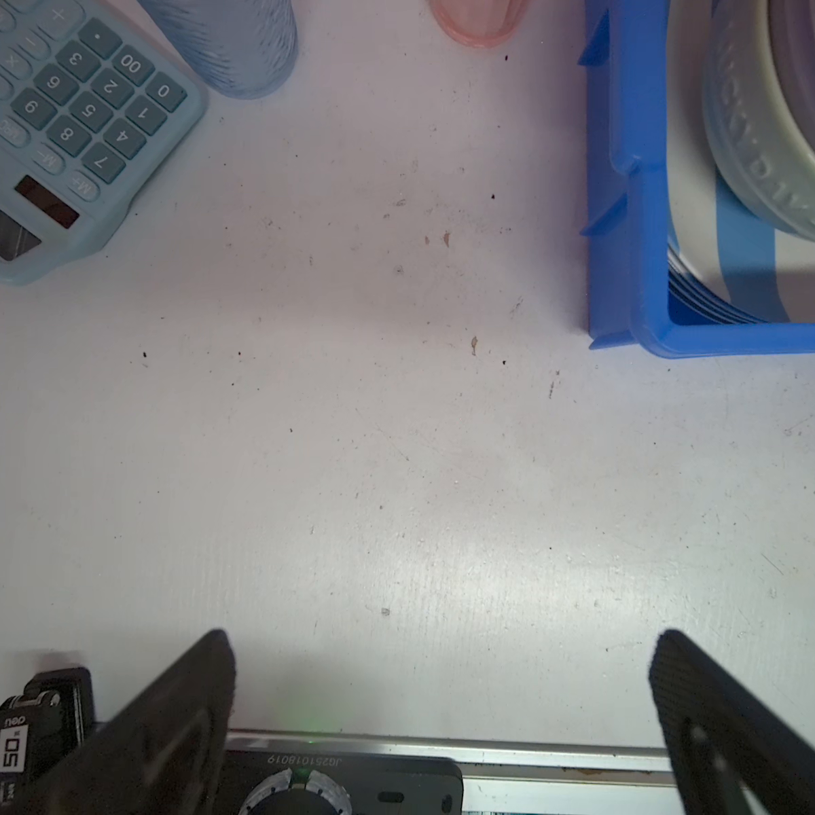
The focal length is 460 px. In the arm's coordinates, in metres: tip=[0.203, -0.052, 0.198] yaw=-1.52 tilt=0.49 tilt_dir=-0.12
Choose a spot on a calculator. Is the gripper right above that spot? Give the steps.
Calculator: pixel (7, 145)
Spot straight below the gripper: (412, 492)
Gap right in the picture ≈ -0.213 m
Gap up in the picture ≈ 0.181 m
Picture right, in the arm's axes = (cos(yaw), sin(yaw)) = (cos(-1.52), sin(-1.52)) = (0.051, -0.999)
Picture up, in the arm's axes = (-sin(yaw), cos(yaw)) = (0.999, 0.051)
Move = gap right × picture right + gap up × picture up = -0.213 × (0.051, -0.999) + 0.181 × (0.999, 0.051) = (0.170, 0.222) m
Target = tip + move = (0.203, -0.052) + (0.170, 0.222) = (0.373, 0.170) m
Length of the move = √(0.170² + 0.222²) = 0.280 m
Lined up (within 0.02 m)? 0.280 ≥ 0.02, so no
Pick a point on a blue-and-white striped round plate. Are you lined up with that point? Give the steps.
Blue-and-white striped round plate: pixel (786, 278)
Spot straight below the gripper: (412, 492)
Gap right in the picture ≈ 0.207 m
Gap up in the picture ≈ 0.116 m
Picture right, in the arm's axes = (cos(yaw), sin(yaw)) = (cos(-1.52), sin(-1.52)) = (0.051, -0.999)
Picture up, in the arm's axes = (-sin(yaw), cos(yaw)) = (0.999, 0.051)
Move = gap right × picture right + gap up × picture up = 0.207 × (0.051, -0.999) + 0.116 × (0.999, 0.051) = (0.126, -0.201) m
Target = tip + move = (0.203, -0.052) + (0.126, -0.201) = (0.329, -0.253) m
Length of the move = √(0.126² + (-0.201)²) = 0.237 m
Lined up (within 0.02 m)? 0.237 ≥ 0.02, so no
